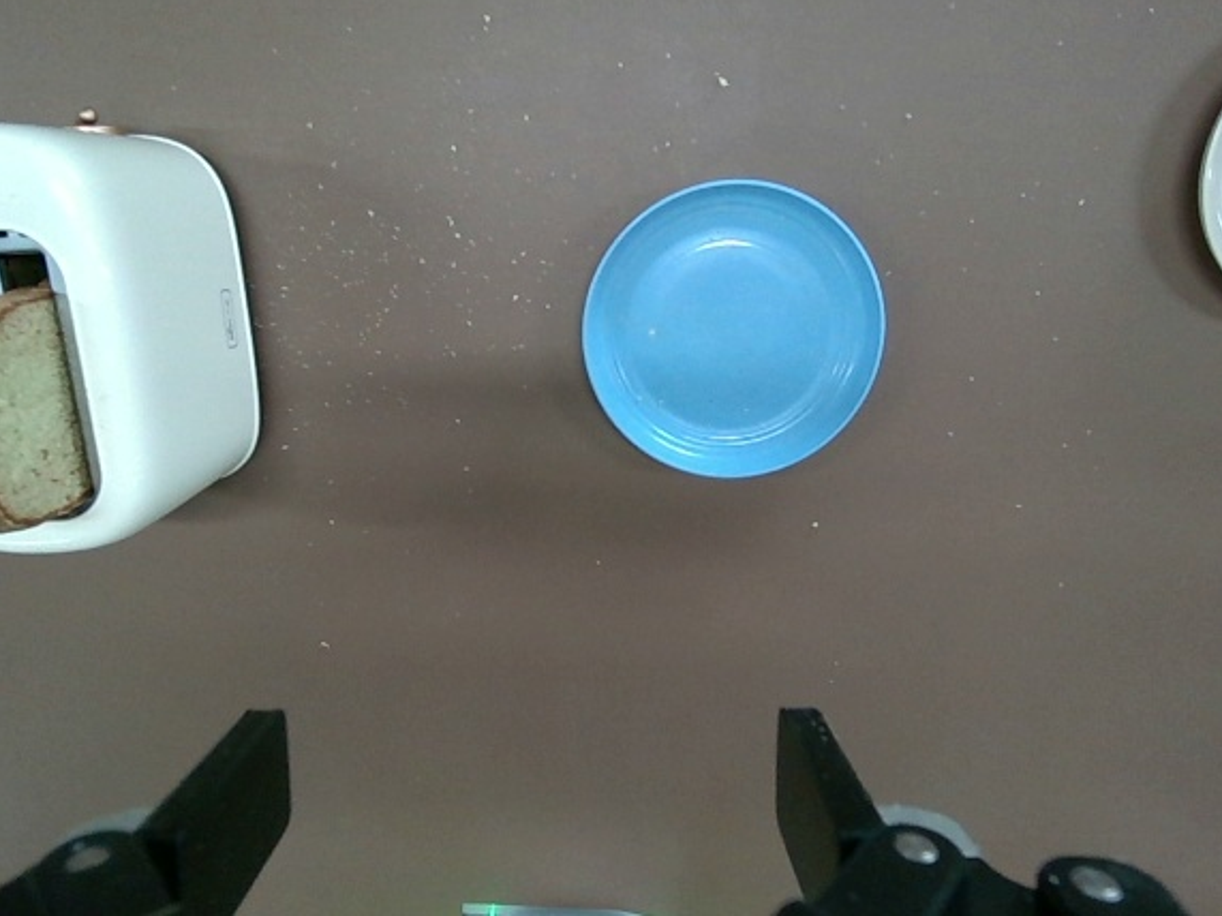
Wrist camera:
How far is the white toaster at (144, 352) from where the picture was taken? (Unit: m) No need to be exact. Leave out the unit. 0.43
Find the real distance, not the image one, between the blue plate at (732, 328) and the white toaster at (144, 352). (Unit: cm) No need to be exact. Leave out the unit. 36
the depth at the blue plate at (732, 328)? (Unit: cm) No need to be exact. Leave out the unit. 56
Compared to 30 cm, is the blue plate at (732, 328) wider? No
